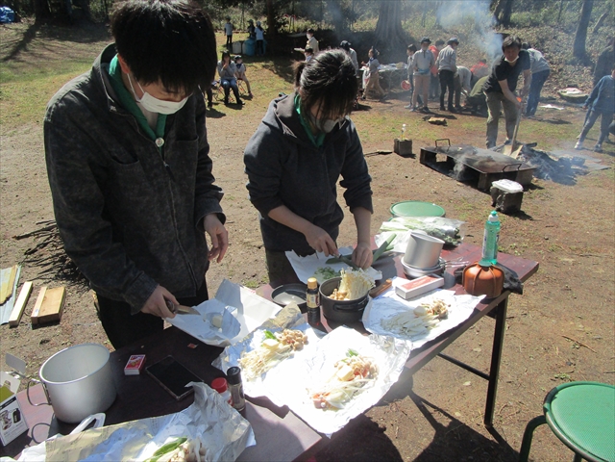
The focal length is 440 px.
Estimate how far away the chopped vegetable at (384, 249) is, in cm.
239.3
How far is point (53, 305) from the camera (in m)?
3.72
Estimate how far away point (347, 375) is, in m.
1.45
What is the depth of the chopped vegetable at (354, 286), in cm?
191.2
